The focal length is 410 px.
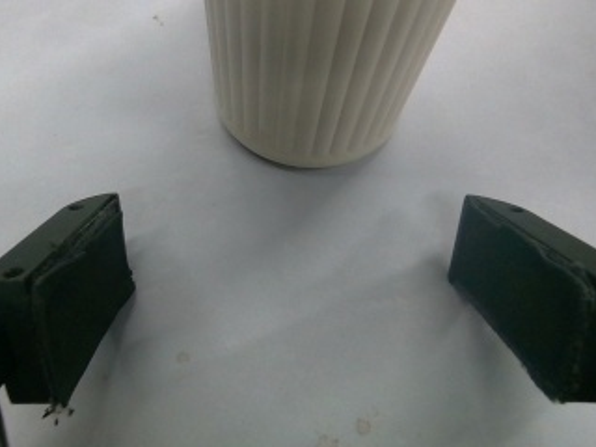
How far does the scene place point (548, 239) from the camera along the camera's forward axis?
0.070 metres

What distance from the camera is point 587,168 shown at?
126 millimetres

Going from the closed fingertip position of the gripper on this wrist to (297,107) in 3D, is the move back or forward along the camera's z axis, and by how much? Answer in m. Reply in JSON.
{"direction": "back", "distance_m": 0.018}

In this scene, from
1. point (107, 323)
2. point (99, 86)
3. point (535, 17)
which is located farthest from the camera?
point (535, 17)

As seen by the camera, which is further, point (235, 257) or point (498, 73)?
point (498, 73)

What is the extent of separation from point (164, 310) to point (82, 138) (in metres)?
0.059

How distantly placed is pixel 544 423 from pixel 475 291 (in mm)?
37

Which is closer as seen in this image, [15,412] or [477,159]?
[15,412]

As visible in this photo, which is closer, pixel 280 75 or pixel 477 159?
pixel 280 75

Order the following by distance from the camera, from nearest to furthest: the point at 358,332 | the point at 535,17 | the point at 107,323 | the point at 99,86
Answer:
the point at 107,323 < the point at 358,332 < the point at 99,86 < the point at 535,17

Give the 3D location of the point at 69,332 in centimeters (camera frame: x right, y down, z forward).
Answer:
(-3.9, 1.9, 6.6)

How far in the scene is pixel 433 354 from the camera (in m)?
0.099

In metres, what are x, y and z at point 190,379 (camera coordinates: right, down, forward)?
(-0.025, 0.036, 0.091)

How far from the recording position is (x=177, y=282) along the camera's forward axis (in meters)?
0.100

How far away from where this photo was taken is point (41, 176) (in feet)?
0.355

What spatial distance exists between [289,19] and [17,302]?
0.218 ft

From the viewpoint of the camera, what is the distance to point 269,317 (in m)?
0.098

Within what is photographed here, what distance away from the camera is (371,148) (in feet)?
0.381

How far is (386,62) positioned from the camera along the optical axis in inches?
3.37

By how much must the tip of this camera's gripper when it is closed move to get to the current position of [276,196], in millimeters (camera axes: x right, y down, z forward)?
(-7, -10, 1)

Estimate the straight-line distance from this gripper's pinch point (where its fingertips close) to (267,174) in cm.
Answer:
1.9

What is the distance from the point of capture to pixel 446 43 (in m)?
0.144

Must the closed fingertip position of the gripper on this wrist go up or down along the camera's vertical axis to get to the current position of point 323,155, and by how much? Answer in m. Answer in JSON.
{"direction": "up", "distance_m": 0.020}

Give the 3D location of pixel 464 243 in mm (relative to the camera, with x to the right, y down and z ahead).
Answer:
(35, 4, 88)

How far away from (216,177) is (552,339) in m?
0.084

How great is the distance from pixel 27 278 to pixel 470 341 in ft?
0.312
